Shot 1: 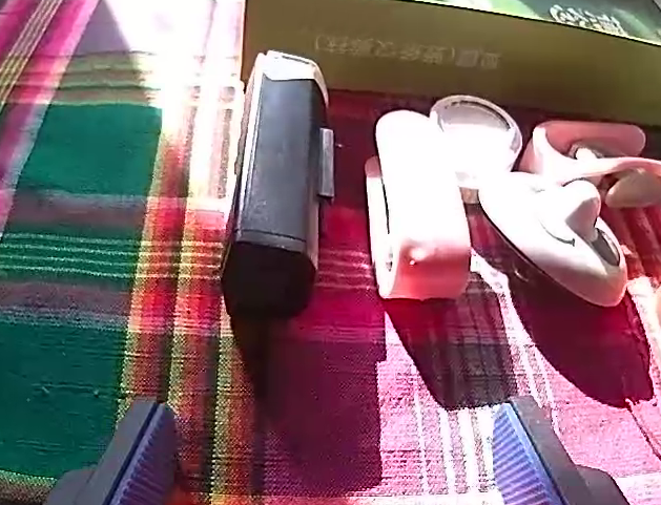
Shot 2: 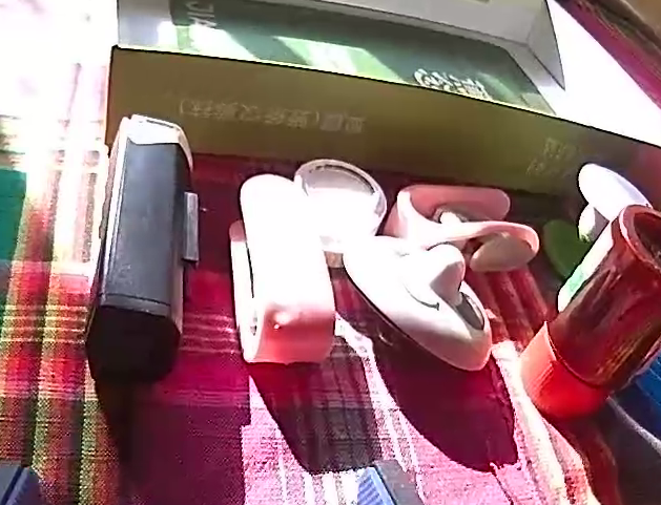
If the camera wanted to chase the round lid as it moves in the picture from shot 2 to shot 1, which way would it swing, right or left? Right
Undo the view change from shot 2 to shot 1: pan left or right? Right
